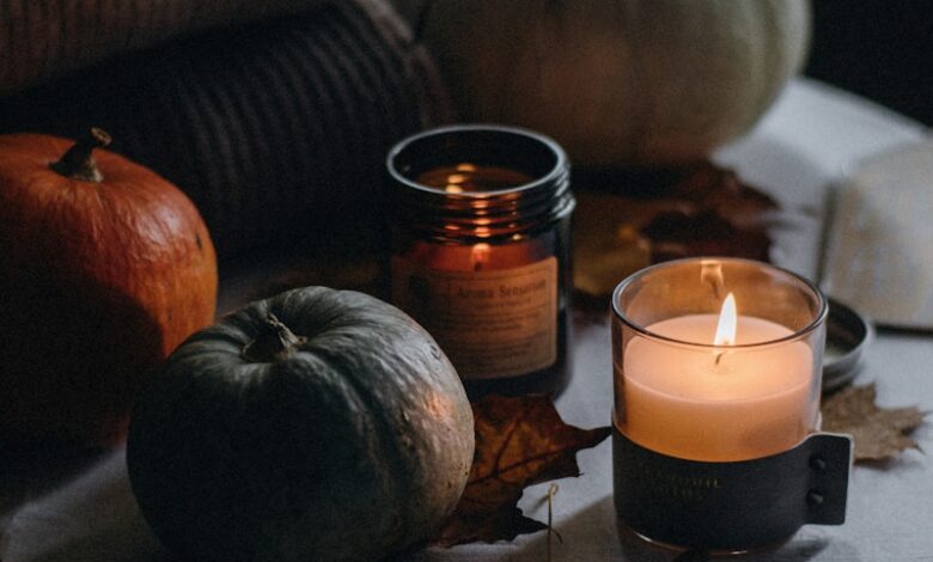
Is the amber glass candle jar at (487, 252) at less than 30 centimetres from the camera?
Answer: no
